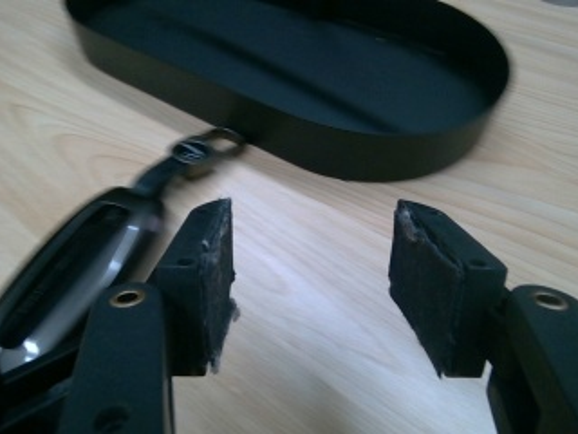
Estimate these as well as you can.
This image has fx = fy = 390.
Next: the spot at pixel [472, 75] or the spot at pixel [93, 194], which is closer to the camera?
the spot at pixel [93, 194]
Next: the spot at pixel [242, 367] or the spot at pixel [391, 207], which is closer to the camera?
the spot at pixel [242, 367]
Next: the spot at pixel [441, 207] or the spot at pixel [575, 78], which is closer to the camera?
the spot at pixel [441, 207]
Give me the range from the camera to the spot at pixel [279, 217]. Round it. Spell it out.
eighteen centimetres
